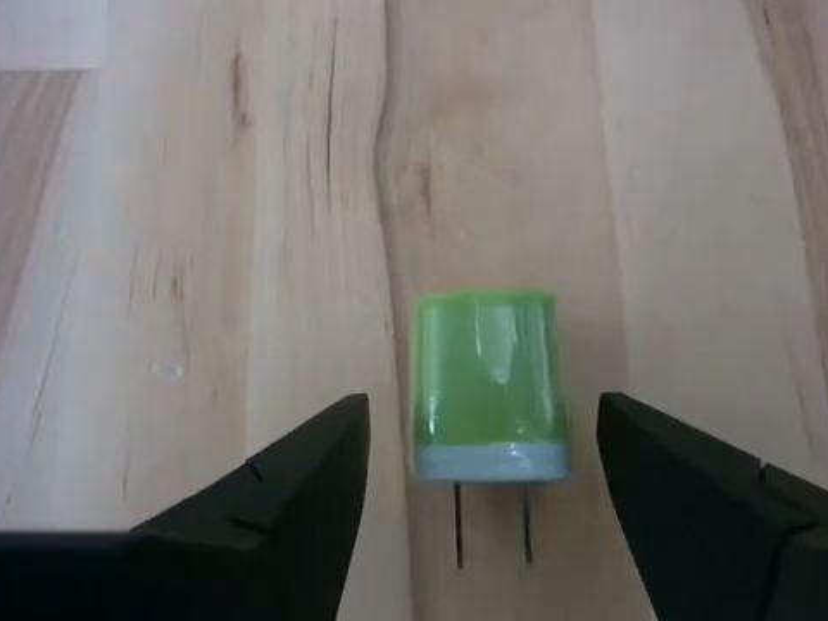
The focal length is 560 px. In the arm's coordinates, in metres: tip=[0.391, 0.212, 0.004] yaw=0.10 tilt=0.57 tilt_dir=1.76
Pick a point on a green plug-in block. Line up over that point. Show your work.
Green plug-in block: at (482, 388)
Spot straight below the gripper: (489, 413)
Gap right in the image ≈ -0.002 m
Gap up in the image ≈ 0.003 m
Image right, in the arm's axes = (cos(yaw), sin(yaw)) = (cos(0.10), sin(0.10)) = (0.995, 0.100)
Image up, in the arm's axes = (-sin(yaw), cos(yaw)) = (-0.100, 0.995)
Move = gap right * image right + gap up * image up = -0.002 * (0.995, 0.100) + 0.003 * (-0.100, 0.995) = (-0.002, 0.003) m
Target = tip + move = (0.391, 0.212) + (-0.002, 0.003) = (0.389, 0.215) m
Distance to move = sqrt((-0.002)^2 + 0.003^2) = 0.004 m
Already lined up (within 0.02 m)? 0.004 < 0.02, so yes
